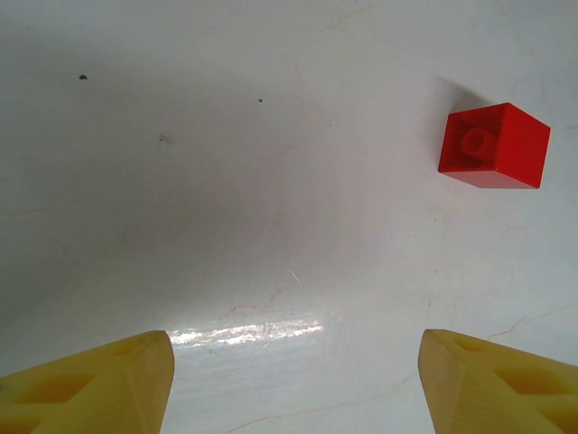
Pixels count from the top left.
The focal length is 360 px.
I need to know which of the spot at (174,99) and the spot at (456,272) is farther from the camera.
spot at (456,272)
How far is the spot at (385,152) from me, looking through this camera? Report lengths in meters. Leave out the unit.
0.167
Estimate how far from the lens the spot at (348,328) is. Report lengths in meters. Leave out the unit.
0.165
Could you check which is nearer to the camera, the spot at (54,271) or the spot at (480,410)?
spot at (480,410)
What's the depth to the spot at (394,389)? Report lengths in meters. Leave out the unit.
0.183
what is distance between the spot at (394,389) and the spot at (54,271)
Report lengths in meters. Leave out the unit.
0.164
